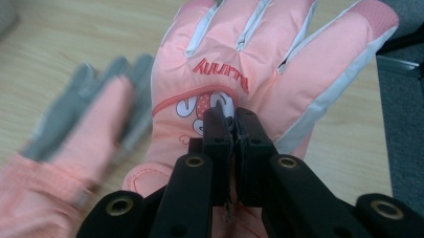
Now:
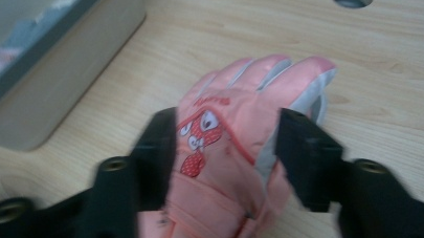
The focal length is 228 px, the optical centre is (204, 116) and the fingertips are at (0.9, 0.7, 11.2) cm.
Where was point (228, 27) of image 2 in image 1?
[100, 29]
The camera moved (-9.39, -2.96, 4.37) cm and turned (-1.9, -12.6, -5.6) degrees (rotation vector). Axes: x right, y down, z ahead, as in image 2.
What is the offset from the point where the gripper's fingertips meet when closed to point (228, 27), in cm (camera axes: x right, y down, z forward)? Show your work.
In image 1: (100, 29)
Lens distortion: small
Corrected for the turn = (100, 29) rotated by (1.9, 12.6, 5.6) degrees = (163, 20)
Disparity in x = 163 - 228 = -65 px
Pixels from centre = 163 - 204 = -41 px
Depth = (focal length · move right - pixels from centre · move ahead) / disparity = (228 · (-9.39) - (-41) · 4.37) / (-65) = (-2140.92 - (-179.17)) / (-65) = -1961.75 / (-65) = 30.2 cm
Right of the camera = (x - centre x) · depth / focal length = (228 - 204) · 30.2 / 228 = 3.2 cm
Down from the camera = (y - centre y) · depth / focal length = (27 - 116) · 30.2 / 228 = -11.8 cm
Offset = (right, down, depth) - fingertips = (3.2, -11.8, 30.2) - (0.9, 0.7, 11.2) = (2.3, -12.5, 19.0) cm
Between the fingers? no
